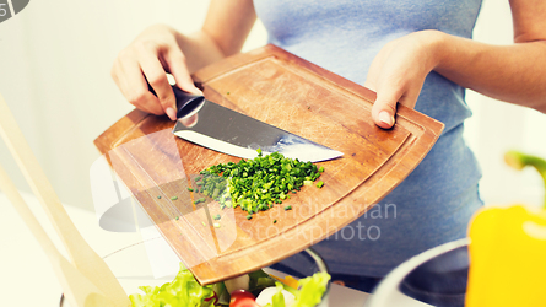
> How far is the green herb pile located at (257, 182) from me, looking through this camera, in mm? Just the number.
513
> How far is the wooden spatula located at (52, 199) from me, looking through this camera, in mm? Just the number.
422
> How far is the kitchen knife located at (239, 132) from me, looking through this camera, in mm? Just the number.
609
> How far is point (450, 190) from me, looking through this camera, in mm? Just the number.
659
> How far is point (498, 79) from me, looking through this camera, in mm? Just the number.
633
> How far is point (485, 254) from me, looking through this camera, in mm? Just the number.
305
